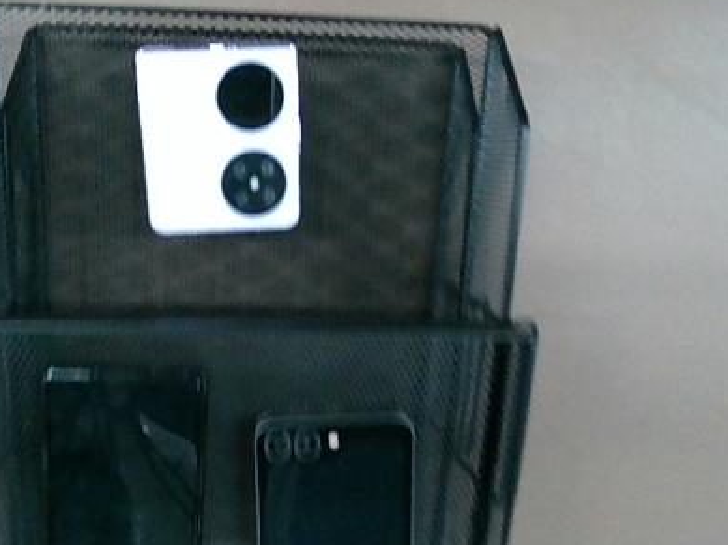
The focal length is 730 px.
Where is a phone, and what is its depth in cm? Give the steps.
Location: (332, 474)
Opposite edges: (257, 499), (413, 494)
Span in pixels = sqrt((413 - 257)^2 + (499 - 494)^2) = 156 px
True span ≈ 6.9 cm
Depth = focal length * true span / span in pixels = 730 * 6.9 / 156 = 32.3 cm
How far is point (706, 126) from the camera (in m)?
0.433
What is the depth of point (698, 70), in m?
0.425
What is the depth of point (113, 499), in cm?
33.1
